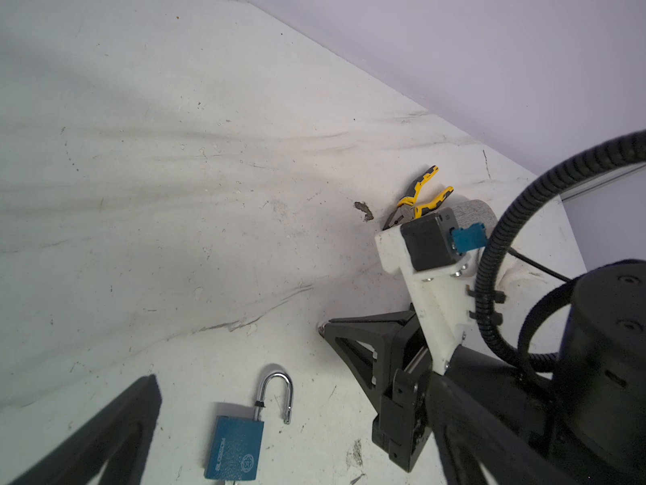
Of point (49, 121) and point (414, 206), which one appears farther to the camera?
point (414, 206)

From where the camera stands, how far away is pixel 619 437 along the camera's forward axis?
0.396 feet

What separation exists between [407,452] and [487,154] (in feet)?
1.951

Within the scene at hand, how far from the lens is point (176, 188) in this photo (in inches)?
9.78

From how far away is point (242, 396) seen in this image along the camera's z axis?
21.9 cm

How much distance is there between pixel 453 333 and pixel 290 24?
1.605 feet

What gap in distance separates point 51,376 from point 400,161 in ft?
1.500

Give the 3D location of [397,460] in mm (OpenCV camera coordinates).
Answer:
(46, 129, 181)

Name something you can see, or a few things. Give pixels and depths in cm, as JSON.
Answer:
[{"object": "padlock", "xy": [237, 447], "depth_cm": 19.5}]

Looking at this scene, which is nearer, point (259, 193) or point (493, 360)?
point (493, 360)

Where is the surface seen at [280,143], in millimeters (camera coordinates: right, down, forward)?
(-55, -115, 333)

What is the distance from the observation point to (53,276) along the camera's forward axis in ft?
0.593

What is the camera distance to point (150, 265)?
0.216m

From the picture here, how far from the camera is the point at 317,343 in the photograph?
26.8cm

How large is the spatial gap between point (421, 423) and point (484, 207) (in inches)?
14.24

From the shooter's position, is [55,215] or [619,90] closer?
[55,215]

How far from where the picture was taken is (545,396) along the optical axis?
0.162 metres

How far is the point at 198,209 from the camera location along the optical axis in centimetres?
25.3
